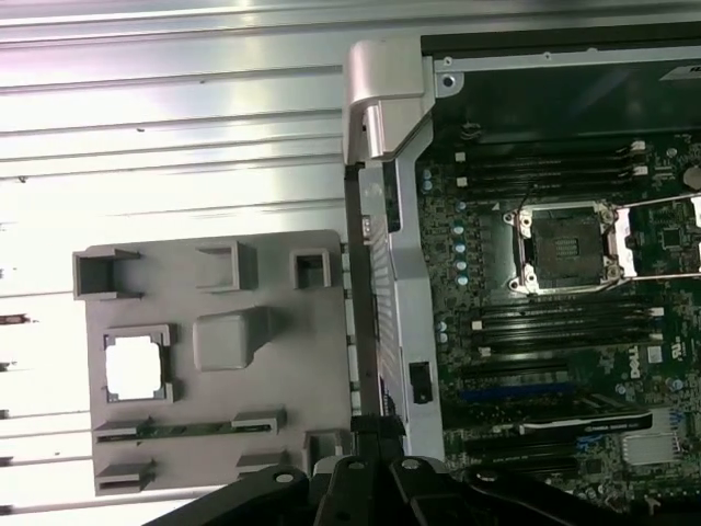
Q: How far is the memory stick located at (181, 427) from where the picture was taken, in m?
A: 0.358m.
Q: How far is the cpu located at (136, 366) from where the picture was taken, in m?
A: 0.347m.
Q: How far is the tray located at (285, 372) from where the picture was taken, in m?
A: 0.365m.
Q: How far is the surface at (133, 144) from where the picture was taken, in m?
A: 0.375m.
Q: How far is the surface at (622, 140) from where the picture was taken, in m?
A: 0.364m.
